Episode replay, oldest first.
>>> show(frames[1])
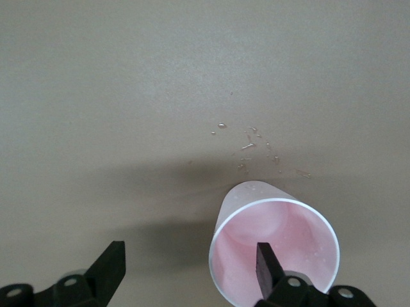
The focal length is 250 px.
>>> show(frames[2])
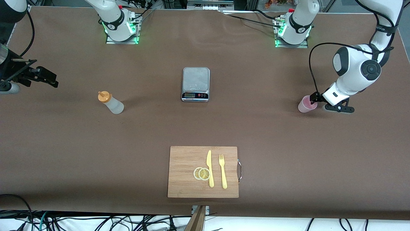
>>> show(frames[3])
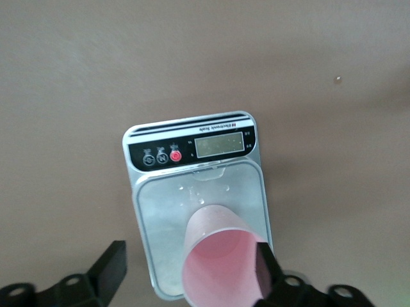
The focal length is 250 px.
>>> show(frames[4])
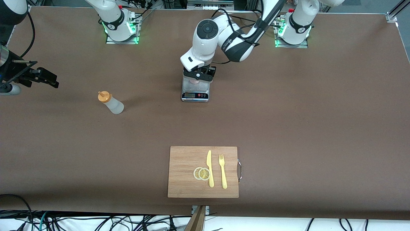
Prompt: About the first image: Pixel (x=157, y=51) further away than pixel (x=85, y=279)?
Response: Yes

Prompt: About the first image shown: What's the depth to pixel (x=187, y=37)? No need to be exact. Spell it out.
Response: Twenty centimetres

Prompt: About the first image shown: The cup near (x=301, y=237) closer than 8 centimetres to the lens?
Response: No

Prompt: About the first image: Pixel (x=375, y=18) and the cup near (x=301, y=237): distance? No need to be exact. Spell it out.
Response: Eighteen centimetres

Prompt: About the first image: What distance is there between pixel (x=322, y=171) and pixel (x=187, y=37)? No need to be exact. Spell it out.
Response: Sixteen centimetres

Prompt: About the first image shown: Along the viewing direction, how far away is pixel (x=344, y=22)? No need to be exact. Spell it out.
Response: Twenty centimetres

